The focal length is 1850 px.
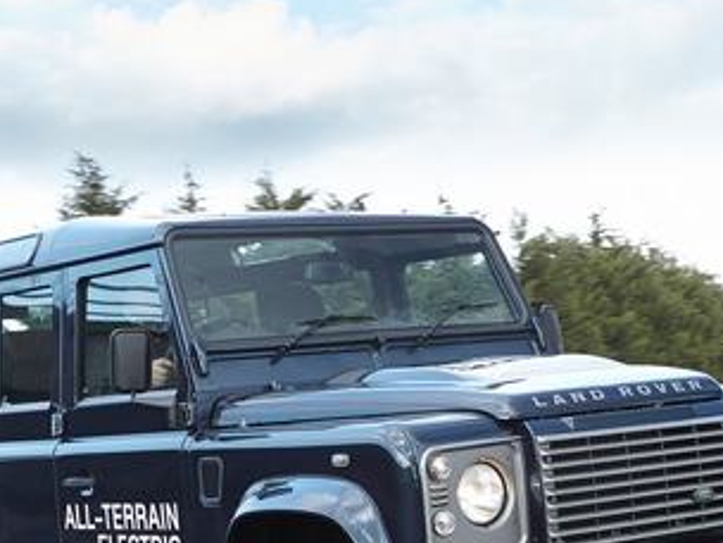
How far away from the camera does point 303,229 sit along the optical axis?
7336 millimetres

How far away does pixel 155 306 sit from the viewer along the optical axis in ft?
23.4

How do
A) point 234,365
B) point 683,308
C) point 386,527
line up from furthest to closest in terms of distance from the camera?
point 683,308 > point 234,365 > point 386,527

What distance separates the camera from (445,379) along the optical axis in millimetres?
6319

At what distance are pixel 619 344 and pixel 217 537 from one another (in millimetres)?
26391

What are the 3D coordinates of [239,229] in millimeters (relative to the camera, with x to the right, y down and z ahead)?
(-476, -161, 7263)

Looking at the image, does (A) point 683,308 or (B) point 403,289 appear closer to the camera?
(B) point 403,289

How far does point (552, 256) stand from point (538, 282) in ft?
6.66

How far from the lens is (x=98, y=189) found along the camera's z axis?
3013 cm

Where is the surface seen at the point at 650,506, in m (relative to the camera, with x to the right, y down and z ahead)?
(0.95, 0.77, 5.98)

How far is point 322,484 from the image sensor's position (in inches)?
232

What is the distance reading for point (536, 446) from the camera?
5753mm

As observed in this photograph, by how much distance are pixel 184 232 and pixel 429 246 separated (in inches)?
41.2

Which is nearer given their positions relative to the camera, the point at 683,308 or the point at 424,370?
the point at 424,370

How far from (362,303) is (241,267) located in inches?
19.3

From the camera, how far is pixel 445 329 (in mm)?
7383

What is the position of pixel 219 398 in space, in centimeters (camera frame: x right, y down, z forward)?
(-51, 46, 672)

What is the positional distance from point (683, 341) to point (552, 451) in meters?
30.1

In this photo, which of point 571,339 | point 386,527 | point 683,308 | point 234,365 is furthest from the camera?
point 683,308

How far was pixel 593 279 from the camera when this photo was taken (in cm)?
3294

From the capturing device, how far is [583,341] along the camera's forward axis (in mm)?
29820

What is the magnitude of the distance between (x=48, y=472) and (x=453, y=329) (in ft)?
5.78

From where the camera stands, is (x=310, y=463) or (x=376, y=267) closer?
(x=310, y=463)
